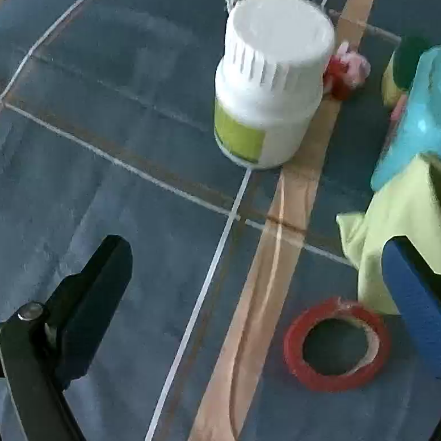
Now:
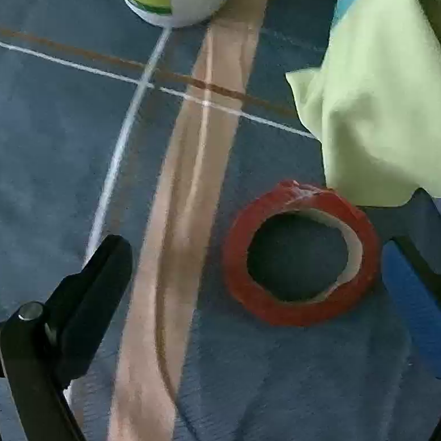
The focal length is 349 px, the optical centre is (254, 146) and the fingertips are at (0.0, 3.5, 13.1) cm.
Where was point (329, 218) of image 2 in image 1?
[359, 323]
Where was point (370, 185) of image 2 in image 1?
[389, 302]
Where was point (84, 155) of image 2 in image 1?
[185, 266]
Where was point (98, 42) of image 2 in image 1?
[194, 173]
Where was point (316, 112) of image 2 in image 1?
[357, 250]
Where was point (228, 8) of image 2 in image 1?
[296, 157]
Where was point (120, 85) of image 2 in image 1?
[215, 215]
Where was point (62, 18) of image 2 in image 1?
[161, 145]
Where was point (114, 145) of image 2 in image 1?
[210, 261]
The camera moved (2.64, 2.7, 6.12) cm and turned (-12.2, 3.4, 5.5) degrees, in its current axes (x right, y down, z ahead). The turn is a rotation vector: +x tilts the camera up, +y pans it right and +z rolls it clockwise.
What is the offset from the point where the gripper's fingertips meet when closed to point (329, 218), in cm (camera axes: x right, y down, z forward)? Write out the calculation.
Match in image 1: (359, 323)
Lens distortion: too large to triangulate
Depth ≈ 13.2 cm
Right of the camera = (x - centre x) * depth / focal length = (329 - 254) * 13.2 / 349 = 2.8 cm
Down from the camera = (y - centre y) * depth / focal length = (218 - 146) * 13.2 / 349 = 2.7 cm
Offset = (right, down, depth) - fingertips = (2.8, 2.7, 13.2) - (0.0, 3.5, 13.1) = (2.8, -0.8, 0.1) cm
Between the fingers? maybe
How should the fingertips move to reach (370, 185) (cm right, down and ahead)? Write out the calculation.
Match in image 1: (389, 302)
Lens distortion: too large to triangulate
Depth ≈ 13.7 cm
Right of the camera ≈ 4.8 cm
Down from the camera ≈ 1.6 cm
Offset = (right, down, depth) - fingertips = (4.8, 1.6, 13.7) - (0.0, 3.5, 13.1) = (4.8, -1.9, 0.6) cm
Between the fingers? maybe
